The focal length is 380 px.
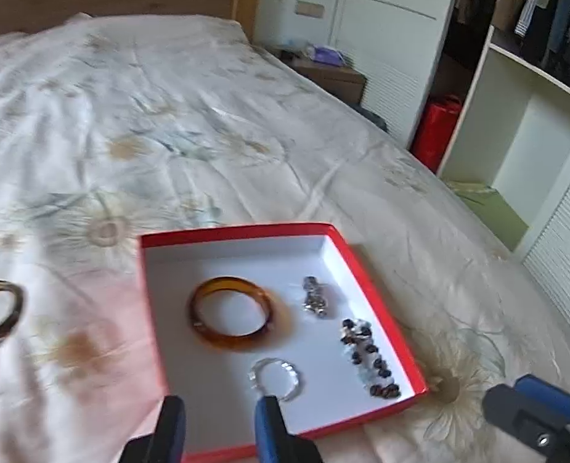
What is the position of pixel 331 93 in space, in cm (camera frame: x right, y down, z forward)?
(24.5, -68.2, 177.3)

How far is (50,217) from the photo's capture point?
14.76 inches

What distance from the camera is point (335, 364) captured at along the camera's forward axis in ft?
1.04

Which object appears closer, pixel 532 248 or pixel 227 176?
pixel 227 176

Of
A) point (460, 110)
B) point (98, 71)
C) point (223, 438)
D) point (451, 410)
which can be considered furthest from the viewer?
point (460, 110)

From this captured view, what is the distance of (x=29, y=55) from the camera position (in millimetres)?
920

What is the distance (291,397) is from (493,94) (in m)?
1.63

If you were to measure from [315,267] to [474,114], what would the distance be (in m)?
1.41

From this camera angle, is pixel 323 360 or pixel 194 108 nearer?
pixel 323 360

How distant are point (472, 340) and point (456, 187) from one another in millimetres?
1413

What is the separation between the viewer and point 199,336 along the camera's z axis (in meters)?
0.30

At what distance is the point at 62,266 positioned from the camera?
1.052 ft

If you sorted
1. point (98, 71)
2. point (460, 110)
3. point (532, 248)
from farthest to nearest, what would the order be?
point (460, 110) → point (532, 248) → point (98, 71)

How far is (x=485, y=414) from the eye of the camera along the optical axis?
0.461 ft

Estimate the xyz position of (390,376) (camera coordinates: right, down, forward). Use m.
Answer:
(0.100, 0.127, 0.317)

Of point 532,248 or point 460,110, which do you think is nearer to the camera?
point 532,248

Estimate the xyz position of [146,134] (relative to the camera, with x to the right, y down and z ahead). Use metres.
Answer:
(-0.219, -0.166, 0.581)

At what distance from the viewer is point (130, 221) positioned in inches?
15.58

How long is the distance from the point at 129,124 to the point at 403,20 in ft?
4.76

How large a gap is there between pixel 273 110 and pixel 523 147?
1484mm

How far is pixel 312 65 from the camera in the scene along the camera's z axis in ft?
5.59

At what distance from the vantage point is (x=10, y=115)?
0.60 meters

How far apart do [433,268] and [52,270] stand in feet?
1.38
